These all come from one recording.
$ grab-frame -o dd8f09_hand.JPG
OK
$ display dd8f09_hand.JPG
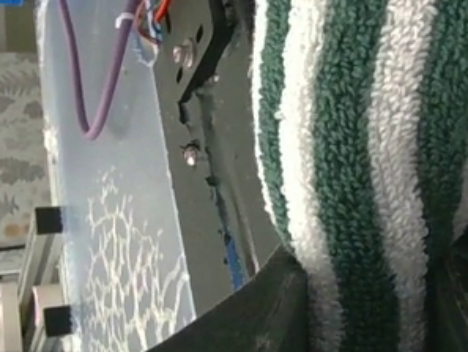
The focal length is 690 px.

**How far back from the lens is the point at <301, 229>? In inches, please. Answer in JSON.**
{"result_in": 4.7}

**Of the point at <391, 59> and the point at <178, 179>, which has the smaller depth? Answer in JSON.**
{"result": "point at <391, 59>"}

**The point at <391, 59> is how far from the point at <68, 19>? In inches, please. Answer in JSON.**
{"result_in": 22.4}

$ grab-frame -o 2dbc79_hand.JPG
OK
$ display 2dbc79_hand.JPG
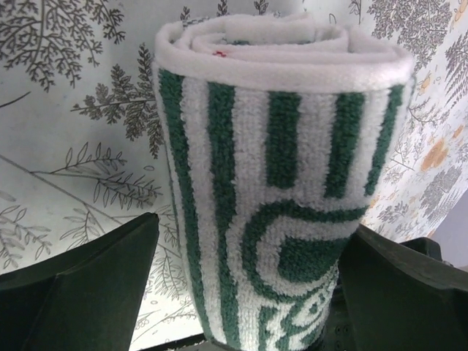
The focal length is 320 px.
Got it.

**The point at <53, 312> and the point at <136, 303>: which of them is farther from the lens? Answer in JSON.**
{"result": "point at <136, 303>"}

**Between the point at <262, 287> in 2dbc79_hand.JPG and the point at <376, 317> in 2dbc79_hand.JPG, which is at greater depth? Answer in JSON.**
{"result": "point at <262, 287> in 2dbc79_hand.JPG"}

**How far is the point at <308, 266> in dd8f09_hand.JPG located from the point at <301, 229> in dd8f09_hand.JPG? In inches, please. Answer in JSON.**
{"result_in": 0.3}

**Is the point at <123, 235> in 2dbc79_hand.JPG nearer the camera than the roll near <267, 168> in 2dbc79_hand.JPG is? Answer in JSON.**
{"result": false}

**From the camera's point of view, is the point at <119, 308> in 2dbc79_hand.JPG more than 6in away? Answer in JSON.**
{"result": false}

